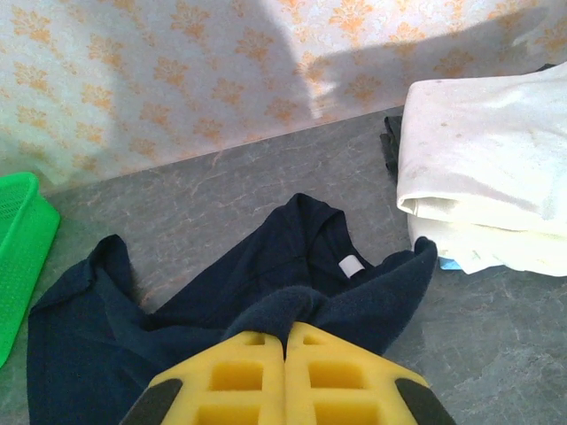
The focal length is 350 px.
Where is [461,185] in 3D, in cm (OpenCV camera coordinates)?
(16.8, -2.3, 33.3)

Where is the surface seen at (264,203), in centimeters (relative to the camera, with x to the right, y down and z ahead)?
(-3.6, -1.0, 55.0)

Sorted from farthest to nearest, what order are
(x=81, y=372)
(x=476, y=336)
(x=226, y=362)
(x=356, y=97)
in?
(x=356, y=97)
(x=81, y=372)
(x=476, y=336)
(x=226, y=362)

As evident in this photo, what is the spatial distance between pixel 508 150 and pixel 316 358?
36.9 centimetres

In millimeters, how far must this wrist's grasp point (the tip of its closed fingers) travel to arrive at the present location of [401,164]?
319

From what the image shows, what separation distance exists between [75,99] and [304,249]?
1.523ft

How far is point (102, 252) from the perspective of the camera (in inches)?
22.58

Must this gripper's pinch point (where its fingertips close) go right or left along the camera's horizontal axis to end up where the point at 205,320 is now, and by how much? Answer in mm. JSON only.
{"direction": "left", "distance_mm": 109}

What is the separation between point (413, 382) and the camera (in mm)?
62

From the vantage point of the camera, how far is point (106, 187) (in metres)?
0.698

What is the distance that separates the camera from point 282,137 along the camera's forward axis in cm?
61.7

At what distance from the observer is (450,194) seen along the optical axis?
12.94 inches

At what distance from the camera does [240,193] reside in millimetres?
576

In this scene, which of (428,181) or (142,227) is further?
(142,227)

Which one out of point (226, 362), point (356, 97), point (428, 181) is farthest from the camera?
point (356, 97)

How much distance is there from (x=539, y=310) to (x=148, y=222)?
1.877 feet

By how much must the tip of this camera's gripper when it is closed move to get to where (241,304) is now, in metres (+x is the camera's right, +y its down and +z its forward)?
(-0.061, 0.090, 0.363)

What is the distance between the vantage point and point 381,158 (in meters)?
0.526

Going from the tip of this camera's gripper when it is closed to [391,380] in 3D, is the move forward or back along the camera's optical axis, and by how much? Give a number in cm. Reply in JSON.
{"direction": "back", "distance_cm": 3.1}

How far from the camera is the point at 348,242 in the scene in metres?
0.464

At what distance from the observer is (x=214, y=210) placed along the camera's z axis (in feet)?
1.884

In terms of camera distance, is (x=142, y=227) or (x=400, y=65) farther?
(x=142, y=227)

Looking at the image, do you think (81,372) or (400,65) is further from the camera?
(400,65)

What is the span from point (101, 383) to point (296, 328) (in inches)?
19.36

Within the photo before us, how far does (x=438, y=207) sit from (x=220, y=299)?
0.974ft

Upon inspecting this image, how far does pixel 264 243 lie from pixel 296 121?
244mm

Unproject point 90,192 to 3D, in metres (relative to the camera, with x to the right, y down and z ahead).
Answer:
(-0.403, -0.035, 0.706)
